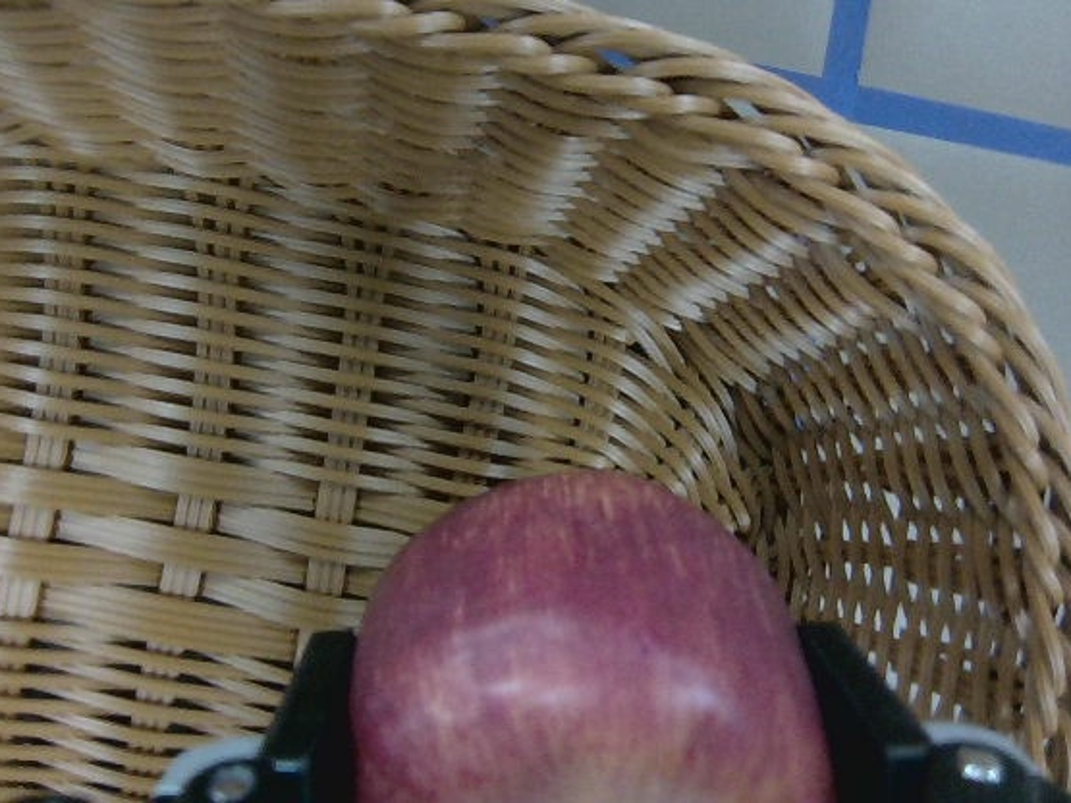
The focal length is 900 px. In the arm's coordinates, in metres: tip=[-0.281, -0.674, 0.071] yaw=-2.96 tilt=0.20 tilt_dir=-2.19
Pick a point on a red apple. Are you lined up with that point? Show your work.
Red apple: at (576, 639)
Spot straight below the gripper: (571, 662)
Error right in the image ≈ -0.003 m
Error up in the image ≈ 0.010 m
Image right, in the arm's axes = (cos(yaw), sin(yaw)) = (cos(-2.96), sin(-2.96)) = (-0.984, -0.181)
Image up, in the arm's axes = (-sin(yaw), cos(yaw)) = (0.181, -0.984)
Move = error right * image right + error up * image up = -0.003 * (-0.984, -0.181) + 0.010 * (0.181, -0.984) = (0.005, -0.009) m
New position = tip + move = (-0.281, -0.674) + (0.005, -0.009) = (-0.276, -0.683) m
Distance to move = sqrt(0.005^2 + (-0.009)^2) = 0.010 m
Lined up (within 0.02 m)? 0.010 < 0.02, so yes
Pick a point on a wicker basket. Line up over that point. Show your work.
Wicker basket: at (302, 232)
Spot straight below the gripper: (571, 662)
Error right in the image ≈ -0.051 m
Error up in the image ≈ 0.085 m
Image right, in the arm's axes = (cos(yaw), sin(yaw)) = (cos(-2.96), sin(-2.96)) = (-0.984, -0.181)
Image up, in the arm's axes = (-sin(yaw), cos(yaw)) = (0.181, -0.984)
Move = error right * image right + error up * image up = -0.051 * (-0.984, -0.181) + 0.085 * (0.181, -0.984) = (0.066, -0.074) m
New position = tip + move = (-0.281, -0.674) + (0.066, -0.074) = (-0.215, -0.748) m
Distance to move = sqrt(0.066^2 + (-0.074)^2) = 0.099 m
Lined up already (within 0.02 m)? 0.099 >= 0.02, so no
